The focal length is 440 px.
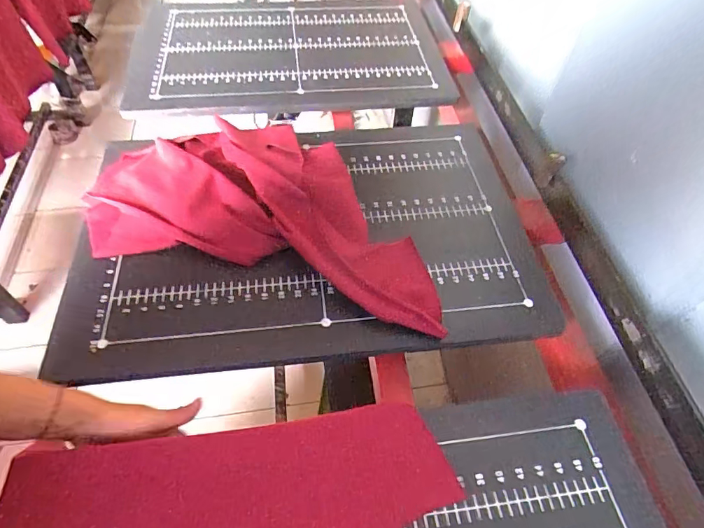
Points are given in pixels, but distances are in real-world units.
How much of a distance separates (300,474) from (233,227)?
303 mm

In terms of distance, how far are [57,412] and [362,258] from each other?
1.188 feet

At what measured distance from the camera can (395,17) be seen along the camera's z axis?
99.1cm

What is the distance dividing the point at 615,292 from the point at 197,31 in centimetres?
99.0

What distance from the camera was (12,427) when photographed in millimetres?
423

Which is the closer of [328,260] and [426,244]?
[328,260]

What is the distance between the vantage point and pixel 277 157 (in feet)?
2.11

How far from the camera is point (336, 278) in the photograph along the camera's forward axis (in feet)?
1.79

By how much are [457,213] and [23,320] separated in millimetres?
1657

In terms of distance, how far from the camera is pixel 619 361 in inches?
20.25

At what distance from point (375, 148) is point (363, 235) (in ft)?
0.73

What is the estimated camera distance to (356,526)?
0.40 m

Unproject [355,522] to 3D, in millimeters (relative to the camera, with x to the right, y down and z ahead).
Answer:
(3, 233, 400)

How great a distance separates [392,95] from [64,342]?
0.66m

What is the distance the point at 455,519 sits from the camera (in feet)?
1.32

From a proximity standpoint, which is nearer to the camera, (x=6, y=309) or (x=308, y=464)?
(x=308, y=464)

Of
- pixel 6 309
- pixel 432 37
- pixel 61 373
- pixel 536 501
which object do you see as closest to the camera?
pixel 536 501

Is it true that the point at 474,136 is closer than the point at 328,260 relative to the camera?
No

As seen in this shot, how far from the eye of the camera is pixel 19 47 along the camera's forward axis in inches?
65.57

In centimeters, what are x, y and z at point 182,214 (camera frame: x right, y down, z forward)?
(-22.4, -6.5, 58.3)

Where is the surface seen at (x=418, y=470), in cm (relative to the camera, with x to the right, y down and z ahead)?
(6.4, 19.8, 42.3)

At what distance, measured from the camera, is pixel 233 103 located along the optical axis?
0.80 m

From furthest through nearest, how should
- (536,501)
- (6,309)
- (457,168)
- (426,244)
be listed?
(6,309) → (457,168) → (426,244) → (536,501)
